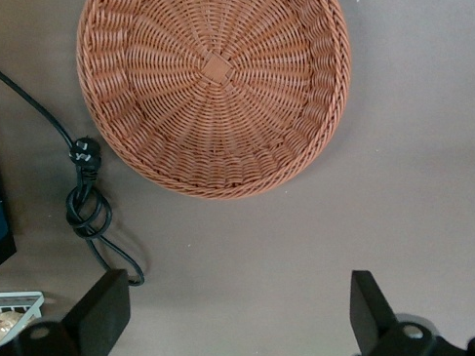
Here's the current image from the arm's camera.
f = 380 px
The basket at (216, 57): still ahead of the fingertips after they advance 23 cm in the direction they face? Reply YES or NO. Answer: YES
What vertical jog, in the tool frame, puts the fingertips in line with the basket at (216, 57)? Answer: up: 11.8 cm
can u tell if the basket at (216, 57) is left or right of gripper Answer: left
